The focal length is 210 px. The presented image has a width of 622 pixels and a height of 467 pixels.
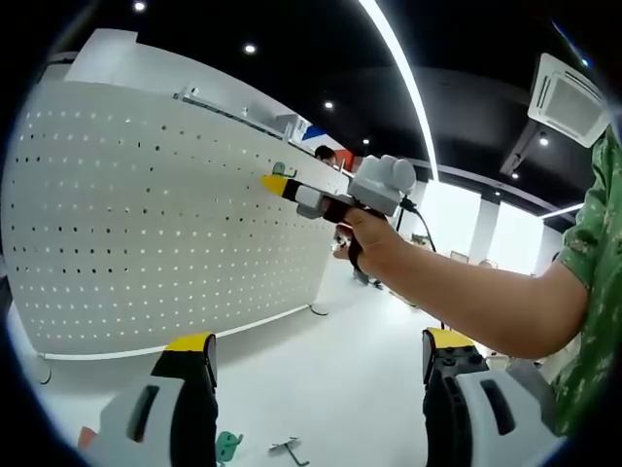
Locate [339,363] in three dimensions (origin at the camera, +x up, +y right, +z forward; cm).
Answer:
(-25.1, 4.6, 35.7)

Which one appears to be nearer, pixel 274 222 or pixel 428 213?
pixel 274 222

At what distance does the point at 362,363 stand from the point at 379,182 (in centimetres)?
35.9

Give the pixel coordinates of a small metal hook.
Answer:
[289, 449]

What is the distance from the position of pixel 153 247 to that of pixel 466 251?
19.434 ft

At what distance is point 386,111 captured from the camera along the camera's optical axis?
113.88 inches

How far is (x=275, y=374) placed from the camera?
29.2cm

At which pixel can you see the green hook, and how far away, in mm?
(282, 169), 342 mm

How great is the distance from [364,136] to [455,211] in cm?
311.1

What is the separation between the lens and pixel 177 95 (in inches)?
62.73

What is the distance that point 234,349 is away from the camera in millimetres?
318

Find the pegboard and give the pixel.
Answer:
[137,224]

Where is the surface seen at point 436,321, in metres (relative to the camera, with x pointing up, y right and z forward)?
(-0.313, 0.452, 0.632)

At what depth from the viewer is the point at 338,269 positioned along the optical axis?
3.303 feet

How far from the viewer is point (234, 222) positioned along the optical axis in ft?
0.991

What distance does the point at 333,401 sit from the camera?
0.255 metres

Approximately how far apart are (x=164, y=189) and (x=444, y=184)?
19.960 ft

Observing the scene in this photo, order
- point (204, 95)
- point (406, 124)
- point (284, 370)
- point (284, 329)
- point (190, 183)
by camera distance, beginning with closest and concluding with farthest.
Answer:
point (190, 183)
point (284, 370)
point (284, 329)
point (204, 95)
point (406, 124)

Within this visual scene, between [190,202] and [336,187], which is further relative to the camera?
[336,187]

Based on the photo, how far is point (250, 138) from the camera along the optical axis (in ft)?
0.894
